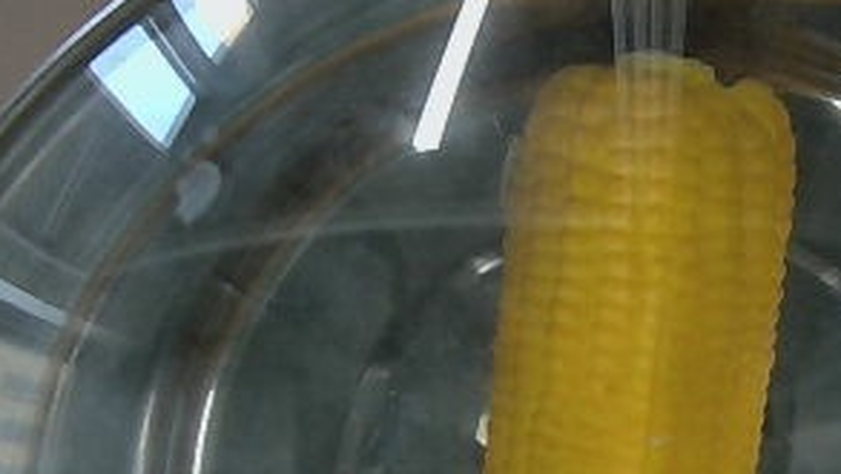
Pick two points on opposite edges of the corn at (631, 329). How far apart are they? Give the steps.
True size ≈ 4.9 cm
Opposite edges: (499, 318), (776, 342)
Size in pixels = √((776 − 499)² + (342 − 318)²) = 278 px
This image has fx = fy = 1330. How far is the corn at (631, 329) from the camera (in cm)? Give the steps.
Depth = focal length × true size / size in pixels = 1330 × 4.9 / 278 = 23.4 cm
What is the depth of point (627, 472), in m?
0.224
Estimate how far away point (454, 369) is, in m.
0.281
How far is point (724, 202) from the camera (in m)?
0.223
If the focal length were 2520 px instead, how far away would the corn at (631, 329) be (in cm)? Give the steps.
Depth = focal length × true size / size in pixels = 2520 × 4.9 / 278 = 44.4 cm
